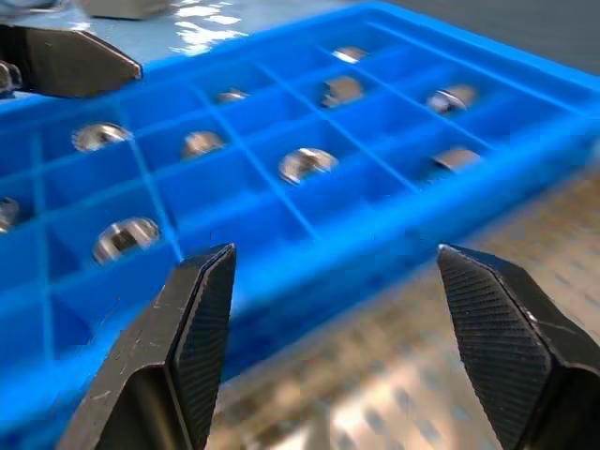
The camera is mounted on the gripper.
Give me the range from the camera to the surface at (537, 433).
2.5 inches.
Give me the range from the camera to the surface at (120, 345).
2.5 inches.
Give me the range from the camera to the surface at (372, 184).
7.6 inches.
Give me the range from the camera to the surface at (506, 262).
3.3 inches.
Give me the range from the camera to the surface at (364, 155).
7.6 inches.
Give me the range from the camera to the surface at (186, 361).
2.5 inches.
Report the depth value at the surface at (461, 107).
8.8 inches.
